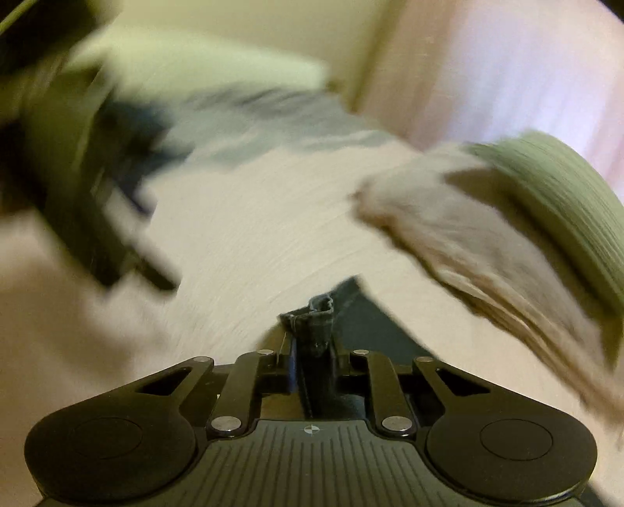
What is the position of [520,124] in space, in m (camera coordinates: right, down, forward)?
(1.038, -0.701, 0.994)

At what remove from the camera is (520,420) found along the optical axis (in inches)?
1.91

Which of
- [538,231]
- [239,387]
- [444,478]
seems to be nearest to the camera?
[444,478]

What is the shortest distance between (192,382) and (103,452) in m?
0.034

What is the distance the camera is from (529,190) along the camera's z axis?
311 mm

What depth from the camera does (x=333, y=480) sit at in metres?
0.042

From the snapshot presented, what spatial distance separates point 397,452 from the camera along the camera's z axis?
4.8 centimetres

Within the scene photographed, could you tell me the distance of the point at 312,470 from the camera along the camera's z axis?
0.146 feet

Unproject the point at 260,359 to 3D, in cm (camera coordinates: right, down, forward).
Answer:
(-1.5, 2.9, 8.8)

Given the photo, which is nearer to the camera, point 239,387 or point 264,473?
point 264,473

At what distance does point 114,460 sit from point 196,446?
0.061 feet

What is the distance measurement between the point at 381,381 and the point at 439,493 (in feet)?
0.133

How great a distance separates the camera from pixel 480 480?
0.036 metres

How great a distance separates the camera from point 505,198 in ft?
1.114

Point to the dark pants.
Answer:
(312, 323)

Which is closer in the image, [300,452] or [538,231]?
[300,452]

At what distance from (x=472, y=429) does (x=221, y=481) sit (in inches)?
2.11

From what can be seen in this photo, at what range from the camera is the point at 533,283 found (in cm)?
29.3
